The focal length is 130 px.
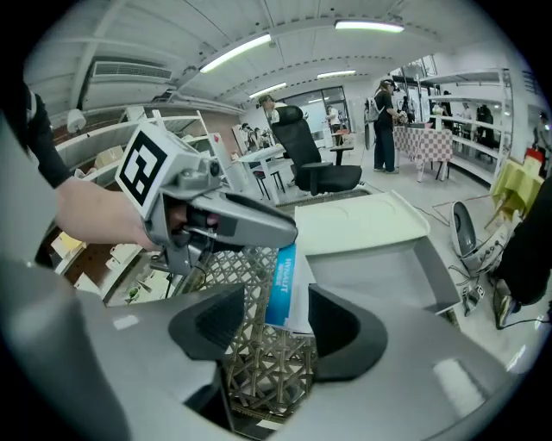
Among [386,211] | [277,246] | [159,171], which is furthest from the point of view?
[386,211]

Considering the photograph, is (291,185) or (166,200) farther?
(291,185)

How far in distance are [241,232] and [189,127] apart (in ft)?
11.52

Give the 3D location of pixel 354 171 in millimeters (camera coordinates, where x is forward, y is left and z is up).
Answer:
(1030, -719, 436)

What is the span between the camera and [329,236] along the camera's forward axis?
212mm

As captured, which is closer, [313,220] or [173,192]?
[173,192]

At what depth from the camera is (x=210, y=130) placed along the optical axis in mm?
3033

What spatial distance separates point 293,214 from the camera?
45.9cm

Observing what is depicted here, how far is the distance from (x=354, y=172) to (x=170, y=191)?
4.225ft

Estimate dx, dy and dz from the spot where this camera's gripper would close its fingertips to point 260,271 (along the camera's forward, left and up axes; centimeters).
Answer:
(20.5, 3.2, -7.8)

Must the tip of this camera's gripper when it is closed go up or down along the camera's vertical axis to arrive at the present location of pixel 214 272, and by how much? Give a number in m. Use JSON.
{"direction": "down", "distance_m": 0.102}

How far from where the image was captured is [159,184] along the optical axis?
8.1 cm

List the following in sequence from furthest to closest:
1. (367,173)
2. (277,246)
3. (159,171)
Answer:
(367,173)
(277,246)
(159,171)

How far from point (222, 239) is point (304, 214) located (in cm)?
20.3

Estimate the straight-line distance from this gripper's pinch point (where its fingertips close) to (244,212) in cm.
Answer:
6.4

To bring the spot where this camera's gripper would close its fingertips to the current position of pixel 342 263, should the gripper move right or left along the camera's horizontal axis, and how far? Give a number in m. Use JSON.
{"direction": "right", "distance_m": 0.140}

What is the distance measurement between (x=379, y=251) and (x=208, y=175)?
320mm

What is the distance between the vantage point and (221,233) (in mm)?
112

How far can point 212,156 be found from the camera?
7.735 ft

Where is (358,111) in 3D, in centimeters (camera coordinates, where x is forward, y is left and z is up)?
(357.5, -315.7, 413.9)

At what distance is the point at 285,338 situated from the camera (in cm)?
17.5

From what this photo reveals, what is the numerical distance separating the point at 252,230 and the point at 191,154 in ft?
0.32

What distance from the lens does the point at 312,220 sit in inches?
10.16

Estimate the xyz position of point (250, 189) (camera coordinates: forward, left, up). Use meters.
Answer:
(3.048, 0.602, 0.722)

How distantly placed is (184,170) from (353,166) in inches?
55.73

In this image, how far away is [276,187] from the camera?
8.797 ft

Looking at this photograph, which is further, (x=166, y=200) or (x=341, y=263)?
(x=341, y=263)
